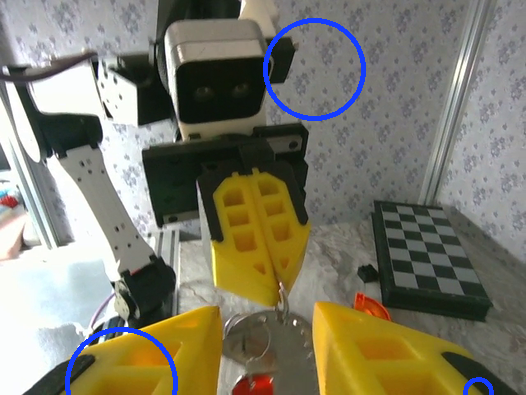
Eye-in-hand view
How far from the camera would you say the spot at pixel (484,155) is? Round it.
Around 78 centimetres

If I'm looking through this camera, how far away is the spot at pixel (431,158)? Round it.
Around 91 centimetres

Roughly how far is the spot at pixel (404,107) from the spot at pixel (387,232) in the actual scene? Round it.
Around 33 centimetres

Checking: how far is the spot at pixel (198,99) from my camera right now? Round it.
Around 15 centimetres

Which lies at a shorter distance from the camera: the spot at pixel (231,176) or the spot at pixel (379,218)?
The spot at pixel (231,176)

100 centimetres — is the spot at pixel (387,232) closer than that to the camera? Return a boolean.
True

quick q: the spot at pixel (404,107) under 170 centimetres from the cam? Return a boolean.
True

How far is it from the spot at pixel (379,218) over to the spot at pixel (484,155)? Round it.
Around 29 centimetres

